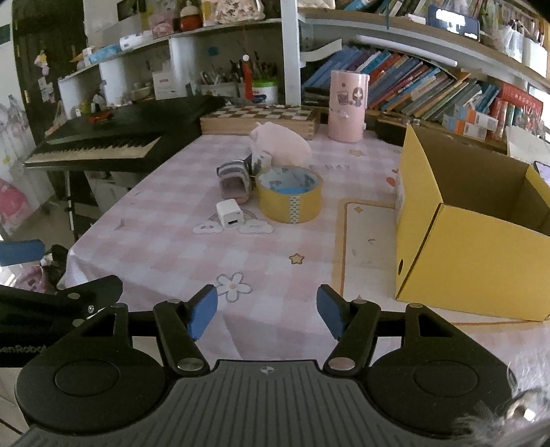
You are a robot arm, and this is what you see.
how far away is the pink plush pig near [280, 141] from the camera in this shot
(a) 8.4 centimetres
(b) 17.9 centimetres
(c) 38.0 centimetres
c
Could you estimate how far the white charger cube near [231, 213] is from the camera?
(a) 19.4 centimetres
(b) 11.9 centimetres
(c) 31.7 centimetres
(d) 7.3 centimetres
c
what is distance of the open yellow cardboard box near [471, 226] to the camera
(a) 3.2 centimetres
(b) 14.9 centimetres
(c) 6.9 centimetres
b
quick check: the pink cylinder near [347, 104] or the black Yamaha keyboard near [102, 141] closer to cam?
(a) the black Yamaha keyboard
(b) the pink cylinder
b
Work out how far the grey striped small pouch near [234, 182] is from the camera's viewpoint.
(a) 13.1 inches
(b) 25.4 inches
a
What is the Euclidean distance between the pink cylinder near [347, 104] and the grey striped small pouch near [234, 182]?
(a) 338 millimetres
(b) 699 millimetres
a
